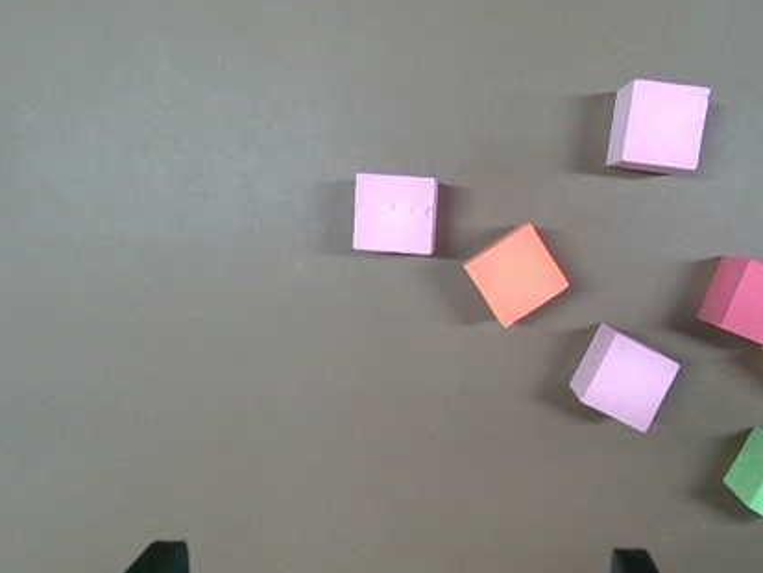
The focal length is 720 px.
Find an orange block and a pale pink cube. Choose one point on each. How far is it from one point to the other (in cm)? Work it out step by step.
Orange block: at (516, 274), depth ≈ 56.7 cm
Pale pink cube: at (658, 117), depth ≈ 55.2 cm
Offset across the image ≈ 16.2 cm
Depth offset = 56.7 − 55.2 = 1.5 cm
Distance = √(offset across the image² + depth offset²) = √(16.2² + 1.5²) = 16.3 cm
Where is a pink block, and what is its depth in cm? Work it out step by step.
Pixel: (621, 379)
Opposite edges: (584, 358), (663, 398)
Apparent size = √((663 − 584)² + (398 − 358)²) = 89 px
Physical size ≈ 7.2 cm
Distance = focal length × physical size / apparent size = 720 × 7.2 / 89 = 58.2 cm
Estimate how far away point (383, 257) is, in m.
0.625
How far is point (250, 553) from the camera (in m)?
0.657
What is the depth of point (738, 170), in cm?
61.6
